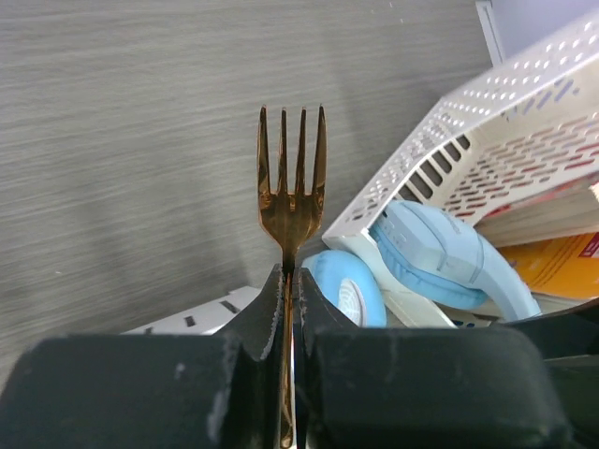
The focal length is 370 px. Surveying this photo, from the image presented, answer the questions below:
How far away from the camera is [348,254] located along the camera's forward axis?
0.34m

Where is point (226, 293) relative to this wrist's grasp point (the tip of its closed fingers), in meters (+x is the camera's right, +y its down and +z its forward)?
(-0.068, 0.047, 0.210)

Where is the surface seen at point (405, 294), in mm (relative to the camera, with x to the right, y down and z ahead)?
(102, 65, 355)

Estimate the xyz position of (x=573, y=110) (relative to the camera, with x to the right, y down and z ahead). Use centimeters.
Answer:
(28.0, -11.9, 37.2)

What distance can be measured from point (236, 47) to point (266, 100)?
0.208ft

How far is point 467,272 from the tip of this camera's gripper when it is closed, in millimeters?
175

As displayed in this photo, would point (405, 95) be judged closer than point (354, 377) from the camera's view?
No

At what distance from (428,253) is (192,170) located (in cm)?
23.0

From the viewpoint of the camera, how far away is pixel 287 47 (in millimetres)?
407

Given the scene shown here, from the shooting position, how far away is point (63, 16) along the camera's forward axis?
33.1cm

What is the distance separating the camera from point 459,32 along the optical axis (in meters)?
0.50

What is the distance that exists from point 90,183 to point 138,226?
0.184 feet

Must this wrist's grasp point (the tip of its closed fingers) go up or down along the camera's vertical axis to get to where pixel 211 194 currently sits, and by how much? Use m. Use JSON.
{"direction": "up", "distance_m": 0.050}

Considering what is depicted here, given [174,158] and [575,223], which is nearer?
[575,223]

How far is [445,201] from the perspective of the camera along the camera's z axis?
44.6 centimetres

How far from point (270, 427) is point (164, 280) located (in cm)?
30.2

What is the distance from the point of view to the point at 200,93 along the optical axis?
36.8 cm

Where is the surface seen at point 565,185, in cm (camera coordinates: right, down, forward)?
(22.0, -3.4, 30.1)

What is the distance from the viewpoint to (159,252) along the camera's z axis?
341mm

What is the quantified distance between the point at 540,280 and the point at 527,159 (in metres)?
0.14

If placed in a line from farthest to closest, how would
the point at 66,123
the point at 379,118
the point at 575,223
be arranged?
the point at 379,118
the point at 66,123
the point at 575,223

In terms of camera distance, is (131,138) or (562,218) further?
(131,138)

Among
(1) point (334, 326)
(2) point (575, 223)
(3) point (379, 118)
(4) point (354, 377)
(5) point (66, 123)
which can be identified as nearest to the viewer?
(4) point (354, 377)

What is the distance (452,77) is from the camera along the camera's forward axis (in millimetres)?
488

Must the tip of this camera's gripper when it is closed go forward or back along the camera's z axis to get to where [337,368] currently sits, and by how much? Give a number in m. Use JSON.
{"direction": "back", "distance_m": 0.116}

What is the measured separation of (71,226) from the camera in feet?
1.04
